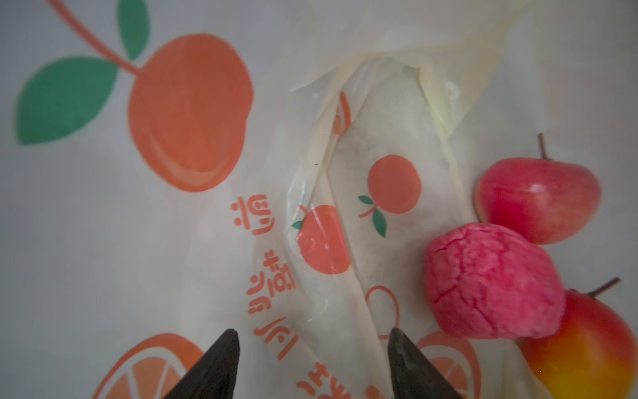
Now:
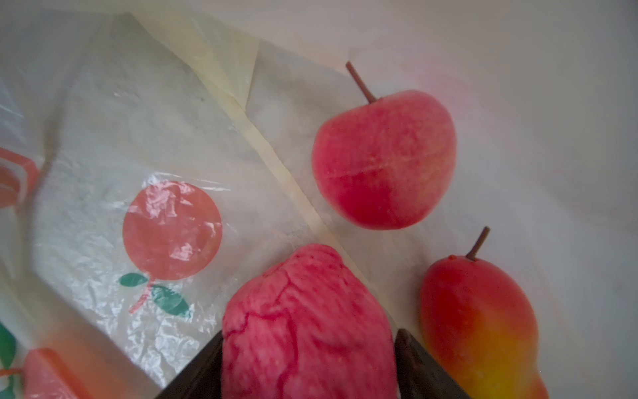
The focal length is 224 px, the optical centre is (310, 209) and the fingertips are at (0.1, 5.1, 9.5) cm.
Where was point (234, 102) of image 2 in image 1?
[444, 130]
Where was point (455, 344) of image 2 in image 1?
[543, 340]
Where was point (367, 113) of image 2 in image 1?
[536, 162]
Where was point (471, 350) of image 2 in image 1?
[555, 348]
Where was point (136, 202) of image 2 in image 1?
[381, 160]
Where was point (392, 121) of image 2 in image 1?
[549, 172]
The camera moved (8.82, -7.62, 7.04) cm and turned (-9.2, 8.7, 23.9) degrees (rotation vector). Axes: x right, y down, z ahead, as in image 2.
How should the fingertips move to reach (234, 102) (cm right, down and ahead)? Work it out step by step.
In image 1: (444, 130)
Lens distortion: small
Without the rotation = (444, 130) rotated by (9.2, -8.7, -23.9) degrees = (361, 51)
Parallax in x = 361 - 234 = 127 px
Pixels from centre = 361 - 310 = 51 px
Depth = (focal length * move right - pixels from centre * move ahead) / parallax = (224 * 8.82 - 51 * 7.04) / 127 = (1975.68 - 359.04) / 127 = 1616.64 / 127 = 12.7 cm
Right of the camera: about -4.3 cm
Down from the camera: about -5.7 cm
From the fingertips = (right, down, depth) - fingertips = (-4.3, -5.7, 12.7) - (0.1, 5.1, 9.5) = (-4.4, -10.8, 3.2) cm
Between the fingers? no
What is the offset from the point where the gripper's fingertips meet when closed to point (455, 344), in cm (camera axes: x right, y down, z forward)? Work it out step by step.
In image 1: (543, 340)
Lens distortion: small
Without the rotation = (543, 340) rotated by (9.2, -8.7, -23.9) degrees = (494, 204)
Parallax in y = 204 - 344 = -140 px
Pixels from centre = 204 - 209 = -5 px
Depth = (focal length * move down - pixels from centre * move ahead) / parallax = (224 * (-7.62) - (-5) * 7.04) / (-140) = (-1706.88 - (-35.2)) / (-140) = -1671.68 / (-140) = 11.9 cm
Right of the camera: about 7.7 cm
Down from the camera: about 6.7 cm
From the fingertips = (right, down, depth) - fingertips = (7.7, 6.7, 11.9) - (0.1, 5.1, 9.5) = (7.6, 1.6, 2.4) cm
Between the fingers? no
